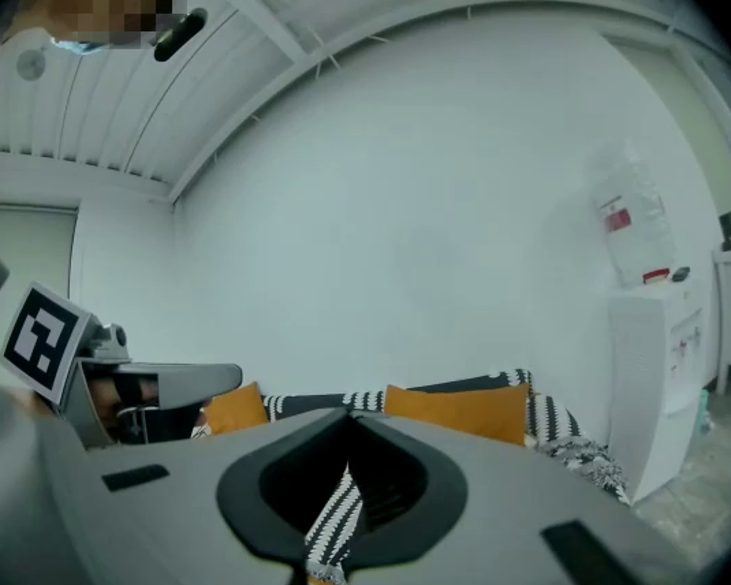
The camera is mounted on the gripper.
Of point <414, 356> and point <454, 413>, which sits deeper in the scene?
A) point <454, 413> B) point <414, 356>

B)

What's the z-distance of point <174, 293> from the camera?
A) 294.8 cm B) 150.2 cm

B)

is point <401, 297> nearer to camera compared to point <310, 382>
A) No B) Yes

B)

What is the depth value of point <402, 357>?
A) 187.2 cm B) 88.3 cm

B)

What's the distance from my viewpoint to point <365, 235>?
A) 21.3 cm B) 95.5 cm C) 57.9 cm D) 35.1 cm

B)

